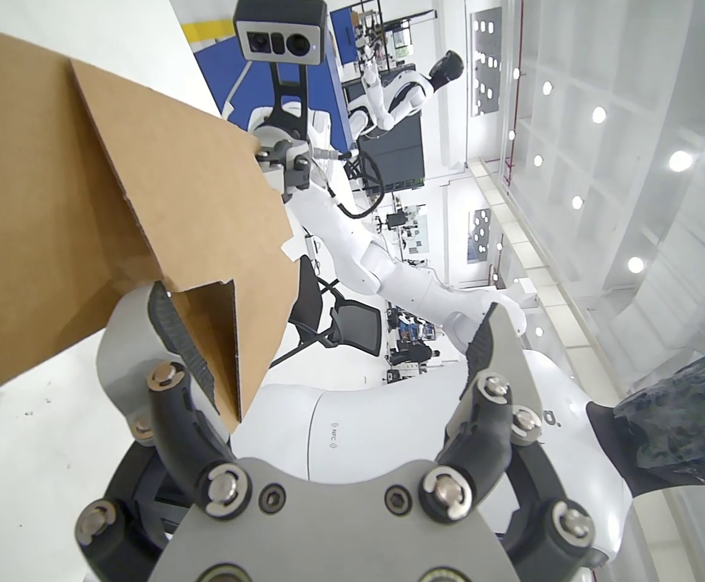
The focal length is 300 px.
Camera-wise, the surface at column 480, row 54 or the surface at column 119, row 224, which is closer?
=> surface at column 119, row 224
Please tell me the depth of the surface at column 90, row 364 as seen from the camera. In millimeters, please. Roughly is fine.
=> 322
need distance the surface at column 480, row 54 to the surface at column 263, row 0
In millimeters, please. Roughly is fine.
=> 7713
